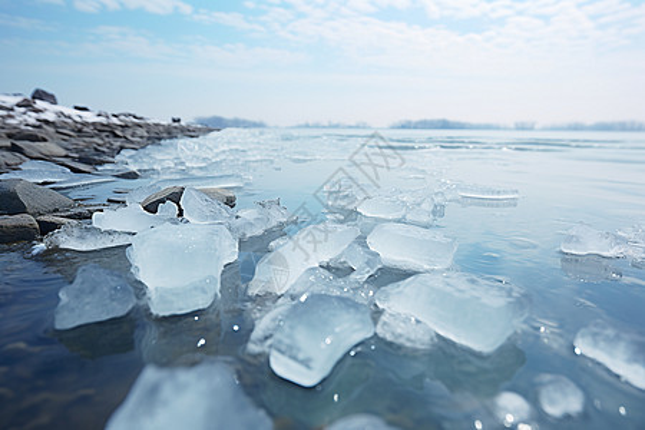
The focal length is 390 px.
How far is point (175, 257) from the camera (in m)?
0.658
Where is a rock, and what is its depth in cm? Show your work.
Position in the image: (39, 149)
Edges: (12, 146), (66, 152)
Size in pixels = √((66 − 12)² + (152 − 146)²) = 54 px
Actual size ≈ 28.3 cm
Depth = focal length × actual size / size in pixels = 390 × 28.3 / 54 = 204.4 cm
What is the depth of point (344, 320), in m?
0.557
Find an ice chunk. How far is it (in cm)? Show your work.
Position in the image: (459, 307)
Edges: (379, 291), (522, 318)
Size in pixels = √((522 − 379)² + (318 − 291)²) = 146 px
Actual size ≈ 22.2 cm
Depth = focal length × actual size / size in pixels = 390 × 22.2 / 146 = 59.3 cm
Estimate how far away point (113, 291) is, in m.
0.612
